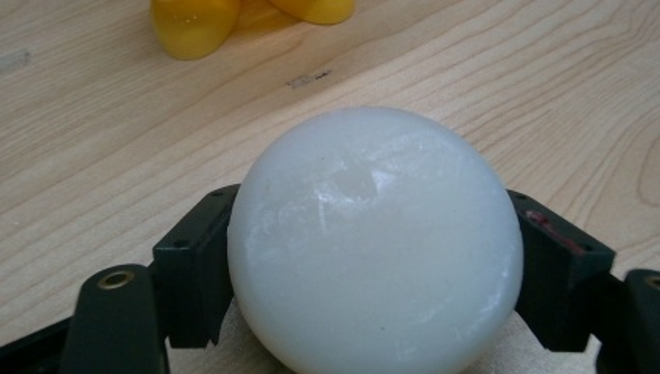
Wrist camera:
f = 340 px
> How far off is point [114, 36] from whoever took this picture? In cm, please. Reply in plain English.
Roughly 14.5 cm from the viewpoint.
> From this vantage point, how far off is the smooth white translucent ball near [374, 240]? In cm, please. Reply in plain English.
I'd say 6.6 cm.
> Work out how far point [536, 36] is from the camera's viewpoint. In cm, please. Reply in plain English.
Roughly 14.9 cm from the viewpoint.
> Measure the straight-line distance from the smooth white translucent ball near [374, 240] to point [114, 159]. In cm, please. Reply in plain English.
I get 10.2 cm.
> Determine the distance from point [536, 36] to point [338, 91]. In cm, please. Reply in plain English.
Estimated: 9.5 cm.
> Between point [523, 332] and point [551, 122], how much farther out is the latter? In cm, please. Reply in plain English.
That's about 3.6 cm.
